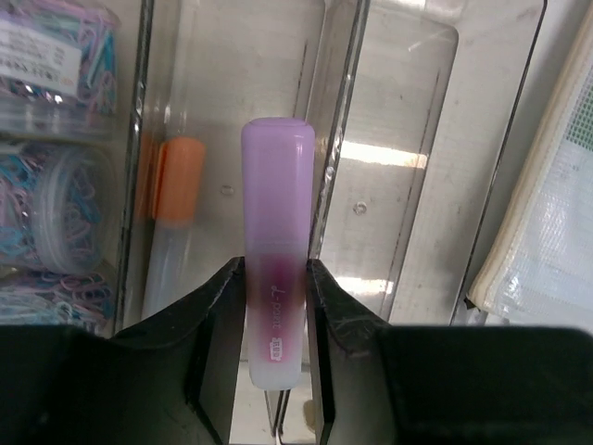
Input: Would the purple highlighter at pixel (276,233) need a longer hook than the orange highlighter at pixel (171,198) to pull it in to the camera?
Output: no
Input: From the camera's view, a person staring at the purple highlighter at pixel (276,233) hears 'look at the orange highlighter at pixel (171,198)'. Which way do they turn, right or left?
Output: left
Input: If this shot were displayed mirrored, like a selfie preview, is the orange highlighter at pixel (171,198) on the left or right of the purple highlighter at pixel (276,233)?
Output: right
